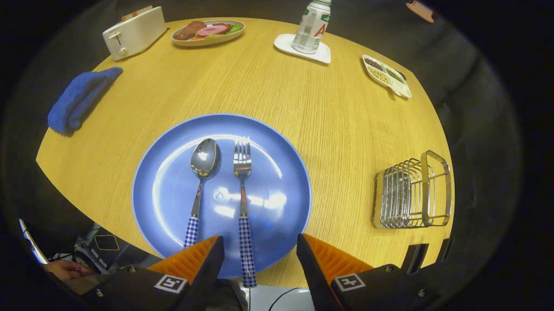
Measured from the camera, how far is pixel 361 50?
1.537 feet

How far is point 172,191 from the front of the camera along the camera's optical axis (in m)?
0.18

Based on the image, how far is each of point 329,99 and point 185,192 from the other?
0.940 feet

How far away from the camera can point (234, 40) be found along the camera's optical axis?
0.35 meters

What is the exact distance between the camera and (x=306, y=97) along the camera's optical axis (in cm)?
29.1

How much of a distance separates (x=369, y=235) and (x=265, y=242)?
15.4 cm

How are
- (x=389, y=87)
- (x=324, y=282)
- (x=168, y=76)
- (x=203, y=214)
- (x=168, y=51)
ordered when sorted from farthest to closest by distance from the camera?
(x=389, y=87) → (x=168, y=51) → (x=168, y=76) → (x=203, y=214) → (x=324, y=282)

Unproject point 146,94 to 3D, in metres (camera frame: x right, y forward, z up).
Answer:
(-0.238, 0.245, 0.138)

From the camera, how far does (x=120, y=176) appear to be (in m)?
0.18

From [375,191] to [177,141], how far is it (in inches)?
11.47

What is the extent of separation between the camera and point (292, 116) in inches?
10.51

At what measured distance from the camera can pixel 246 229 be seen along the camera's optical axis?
0.16m

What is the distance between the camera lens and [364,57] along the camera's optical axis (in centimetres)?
40.3

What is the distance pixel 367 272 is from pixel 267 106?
0.872 ft

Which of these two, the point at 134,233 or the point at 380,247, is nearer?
the point at 134,233

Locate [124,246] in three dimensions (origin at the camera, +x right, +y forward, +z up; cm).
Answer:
(-63.6, 43.1, -42.6)

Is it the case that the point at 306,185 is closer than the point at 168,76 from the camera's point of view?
Yes

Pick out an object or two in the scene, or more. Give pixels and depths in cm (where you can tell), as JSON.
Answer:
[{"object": "white coaster", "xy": [319, 56], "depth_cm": 35.6}, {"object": "white toaster", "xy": [134, 32]}, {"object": "blue plate", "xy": [167, 194], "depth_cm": 17.7}, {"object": "folded blue cloth", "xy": [80, 98]}, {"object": "can", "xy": [312, 25]}, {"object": "wire cutlery holder", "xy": [412, 191]}]
